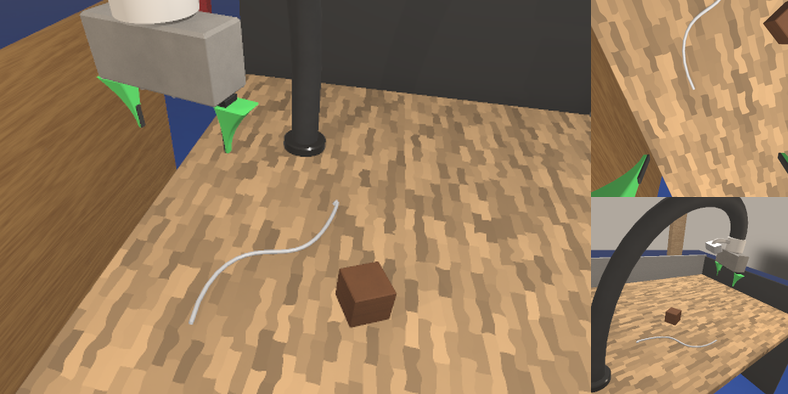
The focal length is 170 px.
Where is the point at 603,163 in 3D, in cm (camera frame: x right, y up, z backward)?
(-32.7, -24.9, -67.8)

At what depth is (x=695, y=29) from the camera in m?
0.36

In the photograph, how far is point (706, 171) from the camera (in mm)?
475

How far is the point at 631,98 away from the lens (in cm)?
41.0

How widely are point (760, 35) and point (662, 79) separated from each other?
0.772ft

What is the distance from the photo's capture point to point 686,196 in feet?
1.65

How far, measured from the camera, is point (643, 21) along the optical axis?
0.36 meters

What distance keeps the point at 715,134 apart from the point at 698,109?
8.2 cm

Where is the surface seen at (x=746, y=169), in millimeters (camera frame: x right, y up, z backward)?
(160, -199, -472)

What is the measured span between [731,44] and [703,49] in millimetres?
63

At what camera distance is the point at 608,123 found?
0.78 metres

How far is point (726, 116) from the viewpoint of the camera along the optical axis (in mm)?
422

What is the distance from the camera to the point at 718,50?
0.37m

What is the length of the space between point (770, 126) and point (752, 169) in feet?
0.45

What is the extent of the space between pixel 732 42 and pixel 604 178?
2.138ft

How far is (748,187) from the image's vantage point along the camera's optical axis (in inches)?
19.36

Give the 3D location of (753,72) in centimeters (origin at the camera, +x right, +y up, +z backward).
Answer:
(14.7, 6.0, -38.6)
